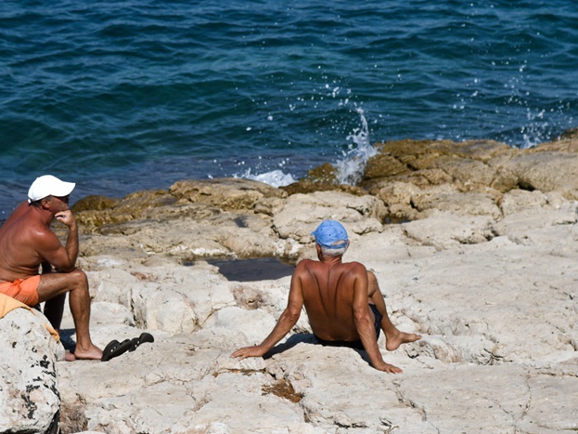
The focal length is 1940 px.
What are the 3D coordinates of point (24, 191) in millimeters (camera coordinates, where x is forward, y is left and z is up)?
(28536, 3886, 368)

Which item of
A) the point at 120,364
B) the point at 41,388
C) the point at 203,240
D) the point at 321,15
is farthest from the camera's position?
the point at 321,15

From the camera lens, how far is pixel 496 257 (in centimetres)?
1850

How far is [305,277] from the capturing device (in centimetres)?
1425

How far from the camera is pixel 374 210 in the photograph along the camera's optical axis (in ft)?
78.1

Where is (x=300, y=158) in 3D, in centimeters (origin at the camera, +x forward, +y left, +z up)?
(3018, -17, 91)

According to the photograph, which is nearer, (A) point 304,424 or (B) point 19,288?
(A) point 304,424

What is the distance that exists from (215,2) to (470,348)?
27.7m

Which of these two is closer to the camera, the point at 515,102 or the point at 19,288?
the point at 19,288

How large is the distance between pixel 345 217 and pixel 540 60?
15386 millimetres

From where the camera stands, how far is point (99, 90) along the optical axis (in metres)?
34.8

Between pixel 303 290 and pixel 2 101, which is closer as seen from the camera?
pixel 303 290

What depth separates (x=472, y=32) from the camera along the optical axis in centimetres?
3934

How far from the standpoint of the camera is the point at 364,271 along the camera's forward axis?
1404cm

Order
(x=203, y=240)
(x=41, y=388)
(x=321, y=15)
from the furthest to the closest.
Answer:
1. (x=321, y=15)
2. (x=203, y=240)
3. (x=41, y=388)

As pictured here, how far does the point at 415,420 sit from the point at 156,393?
6.40ft

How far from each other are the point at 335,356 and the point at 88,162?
17181 mm

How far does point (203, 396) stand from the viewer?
12917 mm

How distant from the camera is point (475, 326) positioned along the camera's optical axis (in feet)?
49.3

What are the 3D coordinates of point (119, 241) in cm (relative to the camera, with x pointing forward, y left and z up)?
(2242, 196, -28)

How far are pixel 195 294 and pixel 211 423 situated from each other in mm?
6056

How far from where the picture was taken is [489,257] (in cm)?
1857

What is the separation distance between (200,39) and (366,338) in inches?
997
